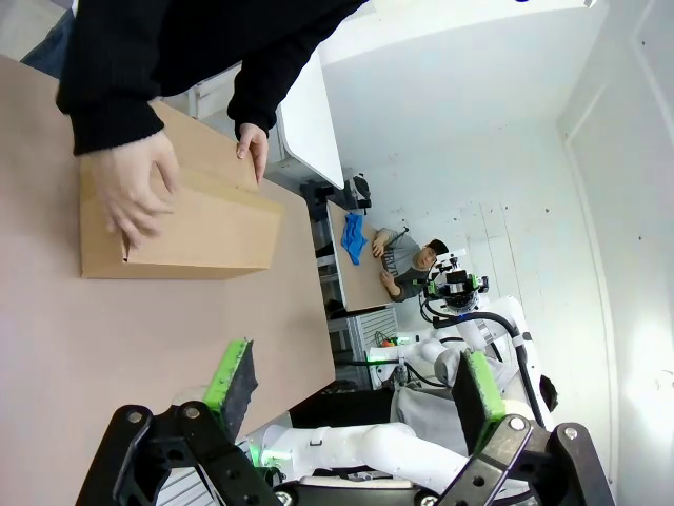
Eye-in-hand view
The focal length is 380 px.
Estimate the distance that separates the point at (369, 206) and the point at (551, 211). Give it in m.
Answer: Roughly 1.53 meters in a straight line.
What's the distance to the point at (512, 55) from the camera position? Give it in m.
Answer: Around 1.93 meters.
In this picture, how far from the camera is the point at (484, 153)? Give it in m.
Answer: It's about 2.99 meters away.
What's the camera-distance offset of the point at (369, 206) beyond the point at (390, 267)? Give it in m.
Answer: Looks like 0.50 meters.
Please give distance of the point at (561, 409) from the point at (512, 55). Give it in m.
Answer: roughly 2.80 meters
